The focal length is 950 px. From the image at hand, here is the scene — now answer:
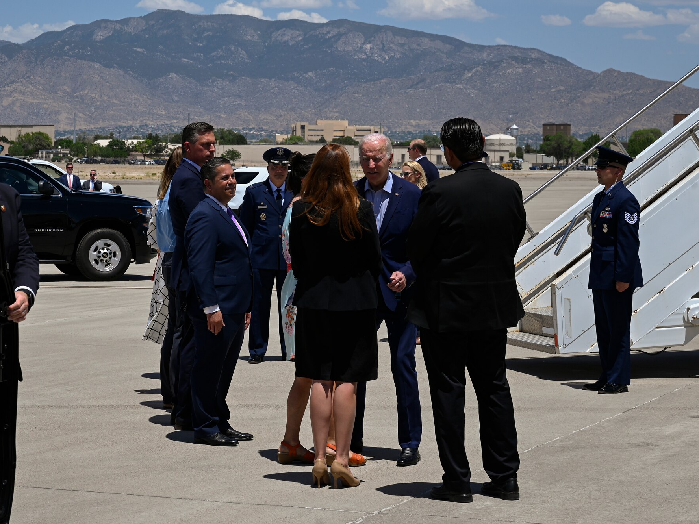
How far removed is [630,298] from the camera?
756cm

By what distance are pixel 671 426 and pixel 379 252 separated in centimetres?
256

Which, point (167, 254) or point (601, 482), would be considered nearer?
point (601, 482)

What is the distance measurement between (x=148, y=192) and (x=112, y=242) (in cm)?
3943

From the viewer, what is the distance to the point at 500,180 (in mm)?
4973

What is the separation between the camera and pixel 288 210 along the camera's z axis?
5795 mm

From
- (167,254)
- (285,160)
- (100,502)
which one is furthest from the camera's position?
(285,160)

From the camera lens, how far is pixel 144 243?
1580 centimetres

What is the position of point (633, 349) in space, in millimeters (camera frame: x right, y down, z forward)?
(2340, 721, 7883)

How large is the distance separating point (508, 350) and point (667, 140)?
8.70 feet

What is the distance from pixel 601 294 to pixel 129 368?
424cm

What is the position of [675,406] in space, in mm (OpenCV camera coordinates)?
(2394, 1058, 7016)

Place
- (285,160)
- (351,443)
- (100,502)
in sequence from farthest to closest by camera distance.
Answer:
(285,160), (351,443), (100,502)

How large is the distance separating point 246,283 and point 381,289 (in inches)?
40.0

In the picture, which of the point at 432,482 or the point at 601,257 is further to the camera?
the point at 601,257

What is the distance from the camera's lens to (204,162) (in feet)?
22.2

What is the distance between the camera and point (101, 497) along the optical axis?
16.0 feet

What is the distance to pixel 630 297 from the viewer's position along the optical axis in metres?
7.56

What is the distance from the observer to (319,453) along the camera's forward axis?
201 inches

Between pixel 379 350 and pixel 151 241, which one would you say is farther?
pixel 379 350

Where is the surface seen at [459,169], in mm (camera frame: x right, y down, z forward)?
(575, -483, 4980)

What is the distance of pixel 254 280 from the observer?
29.0ft

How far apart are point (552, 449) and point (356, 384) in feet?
4.45
